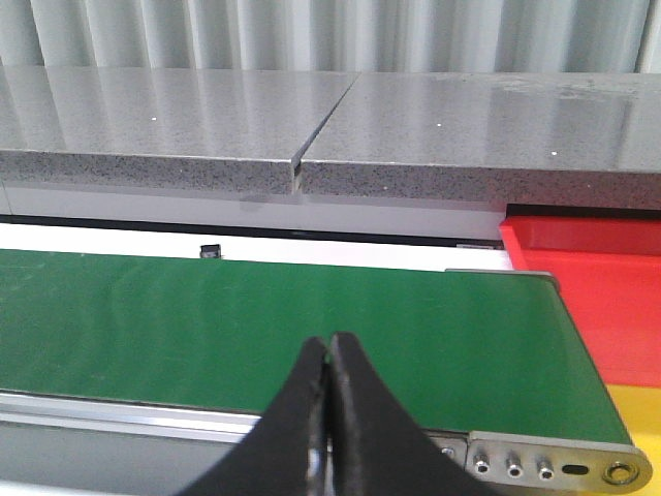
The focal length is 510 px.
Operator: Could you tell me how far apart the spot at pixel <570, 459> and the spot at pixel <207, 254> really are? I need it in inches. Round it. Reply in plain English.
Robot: Straight-line distance, the spot at pixel <570, 459> to the spot at pixel <207, 254>: 15 inches.
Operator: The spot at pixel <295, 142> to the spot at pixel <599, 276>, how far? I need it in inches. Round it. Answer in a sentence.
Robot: A string stretched from the spot at pixel <295, 142> to the spot at pixel <599, 276> would measure 14 inches.
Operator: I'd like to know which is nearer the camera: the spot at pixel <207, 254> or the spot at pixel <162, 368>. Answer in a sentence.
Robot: Looking at the spot at pixel <207, 254> and the spot at pixel <162, 368>, the camera sits closer to the spot at pixel <162, 368>.
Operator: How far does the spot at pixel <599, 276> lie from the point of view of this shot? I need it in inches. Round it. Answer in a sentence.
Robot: The estimated depth of the spot at pixel <599, 276> from the camera is 20 inches.
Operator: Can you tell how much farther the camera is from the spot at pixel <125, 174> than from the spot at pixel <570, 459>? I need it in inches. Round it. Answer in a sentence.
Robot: Behind the spot at pixel <570, 459>, at a greater camera distance, sits the spot at pixel <125, 174>, by 13 inches.
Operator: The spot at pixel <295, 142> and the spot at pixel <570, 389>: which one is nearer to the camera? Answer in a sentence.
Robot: Between the spot at pixel <295, 142> and the spot at pixel <570, 389>, the one more in the foreground is the spot at pixel <570, 389>.
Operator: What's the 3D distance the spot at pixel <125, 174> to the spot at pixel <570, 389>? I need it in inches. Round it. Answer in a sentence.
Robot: A string stretched from the spot at pixel <125, 174> to the spot at pixel <570, 389> would measure 19 inches.
